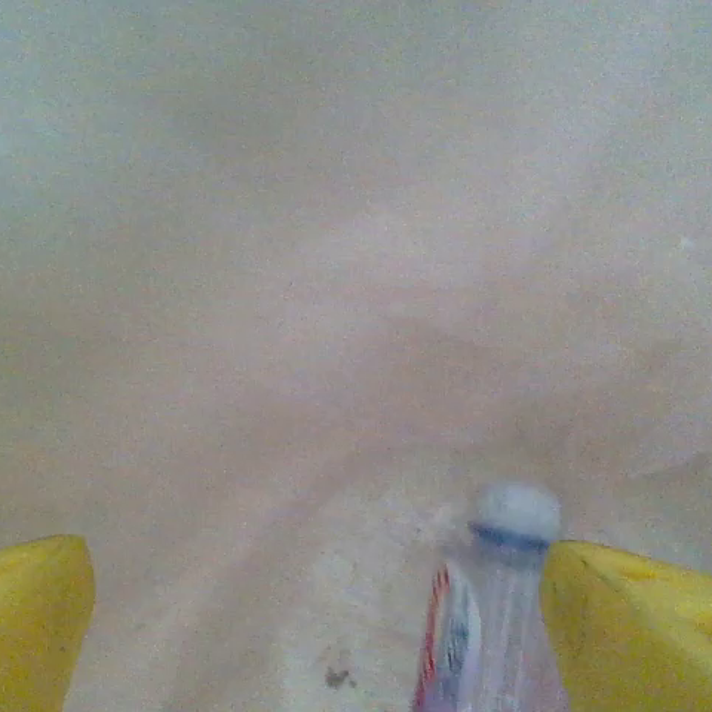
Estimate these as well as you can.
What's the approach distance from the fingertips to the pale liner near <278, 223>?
242 millimeters.

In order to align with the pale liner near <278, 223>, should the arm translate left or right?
Left!

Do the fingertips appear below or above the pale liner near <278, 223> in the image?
Below.

